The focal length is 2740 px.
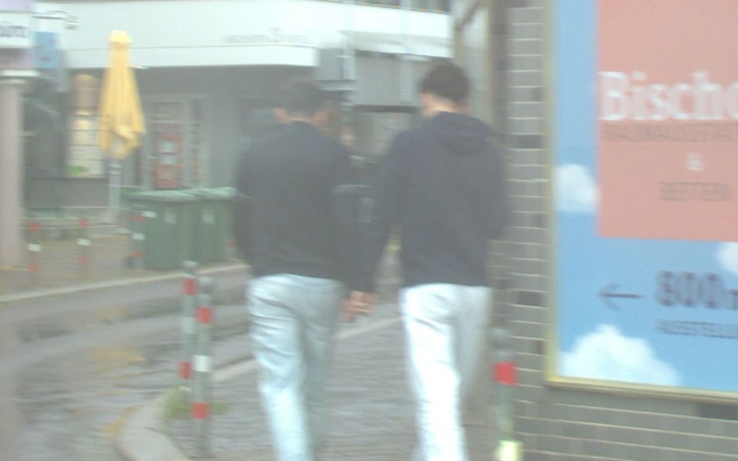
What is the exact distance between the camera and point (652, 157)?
10974 mm

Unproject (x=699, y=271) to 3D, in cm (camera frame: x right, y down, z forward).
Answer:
(130, 16, 1080)

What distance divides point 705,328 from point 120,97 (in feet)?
161

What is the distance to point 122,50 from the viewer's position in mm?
57477

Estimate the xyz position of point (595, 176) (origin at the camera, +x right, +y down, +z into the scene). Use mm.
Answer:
(922, -221, 11194)

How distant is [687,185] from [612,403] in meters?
0.98

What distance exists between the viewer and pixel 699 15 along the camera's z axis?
10775mm

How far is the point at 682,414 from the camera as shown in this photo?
35.7ft

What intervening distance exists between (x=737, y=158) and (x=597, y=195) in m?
0.76

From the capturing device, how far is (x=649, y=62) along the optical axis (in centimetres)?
1092

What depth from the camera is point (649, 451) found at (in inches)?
433

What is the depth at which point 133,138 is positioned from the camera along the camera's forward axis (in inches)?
1916

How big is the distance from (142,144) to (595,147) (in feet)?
124

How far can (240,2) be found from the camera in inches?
2214

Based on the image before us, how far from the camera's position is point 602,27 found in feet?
36.5

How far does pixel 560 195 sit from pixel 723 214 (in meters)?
0.87

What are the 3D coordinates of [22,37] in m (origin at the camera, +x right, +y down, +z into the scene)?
(-4.60, -2.55, 36.35)
